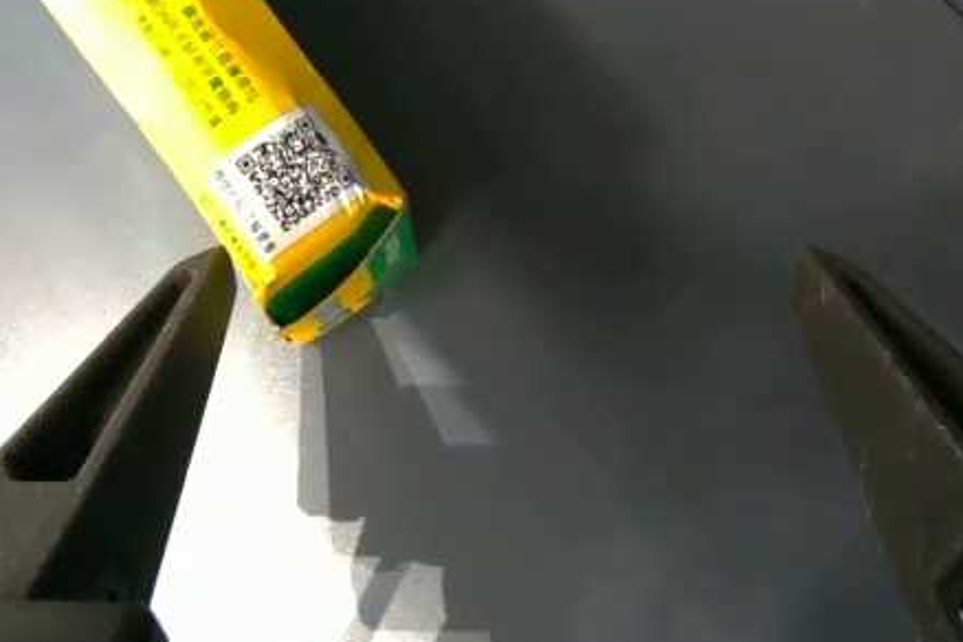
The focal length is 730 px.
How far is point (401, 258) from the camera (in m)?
0.15
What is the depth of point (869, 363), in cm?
9.9
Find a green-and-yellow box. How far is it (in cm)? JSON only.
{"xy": [225, 111], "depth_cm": 12.8}
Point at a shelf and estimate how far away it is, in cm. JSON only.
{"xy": [632, 165], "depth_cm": 17.2}
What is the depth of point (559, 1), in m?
0.18
